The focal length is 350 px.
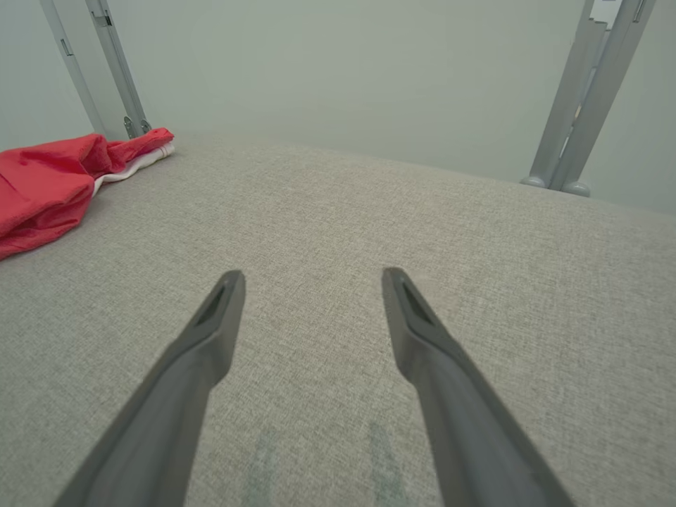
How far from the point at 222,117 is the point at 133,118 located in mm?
343

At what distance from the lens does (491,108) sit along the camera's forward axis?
58.0cm

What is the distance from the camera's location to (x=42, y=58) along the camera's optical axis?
0.684m

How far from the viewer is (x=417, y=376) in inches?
3.22

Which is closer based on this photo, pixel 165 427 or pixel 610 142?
pixel 165 427

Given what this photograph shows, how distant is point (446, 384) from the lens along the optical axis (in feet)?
0.237

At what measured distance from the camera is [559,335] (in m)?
0.192

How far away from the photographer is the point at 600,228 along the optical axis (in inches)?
10.91

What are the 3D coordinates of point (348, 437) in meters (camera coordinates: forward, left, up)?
(0.152, -0.005, -0.080)

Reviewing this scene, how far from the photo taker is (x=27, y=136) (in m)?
0.697

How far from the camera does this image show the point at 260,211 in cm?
29.1

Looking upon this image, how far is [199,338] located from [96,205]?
1.057ft

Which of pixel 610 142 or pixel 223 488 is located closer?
pixel 223 488

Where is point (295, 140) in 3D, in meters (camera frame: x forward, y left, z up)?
(0.768, 0.094, 0.251)

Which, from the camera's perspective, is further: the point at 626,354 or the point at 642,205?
the point at 642,205

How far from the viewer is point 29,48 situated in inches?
25.77

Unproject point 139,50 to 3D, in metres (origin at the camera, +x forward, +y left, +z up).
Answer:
(0.811, 0.496, 0.511)

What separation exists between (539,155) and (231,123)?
0.643 meters

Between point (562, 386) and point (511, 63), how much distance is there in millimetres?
523

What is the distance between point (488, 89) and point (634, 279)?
1.437 ft

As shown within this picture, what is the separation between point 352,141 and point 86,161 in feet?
1.645

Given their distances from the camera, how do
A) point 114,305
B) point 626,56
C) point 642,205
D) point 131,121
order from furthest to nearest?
point 131,121
point 642,205
point 626,56
point 114,305

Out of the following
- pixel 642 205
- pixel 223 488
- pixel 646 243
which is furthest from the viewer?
pixel 642 205
